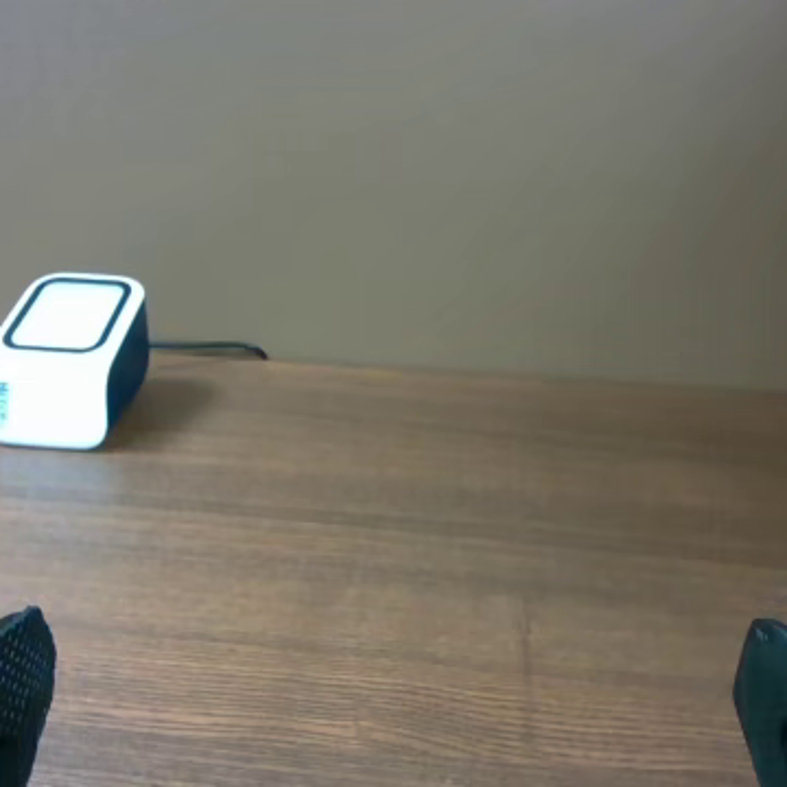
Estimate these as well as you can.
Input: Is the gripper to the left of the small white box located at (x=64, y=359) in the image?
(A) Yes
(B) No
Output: (B) No
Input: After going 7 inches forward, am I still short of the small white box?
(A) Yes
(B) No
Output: (A) Yes
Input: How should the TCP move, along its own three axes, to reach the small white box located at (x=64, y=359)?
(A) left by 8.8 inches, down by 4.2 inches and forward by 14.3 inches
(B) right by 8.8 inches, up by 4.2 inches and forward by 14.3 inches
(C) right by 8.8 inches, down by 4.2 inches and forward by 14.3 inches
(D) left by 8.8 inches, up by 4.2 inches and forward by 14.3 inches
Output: (A) left by 8.8 inches, down by 4.2 inches and forward by 14.3 inches
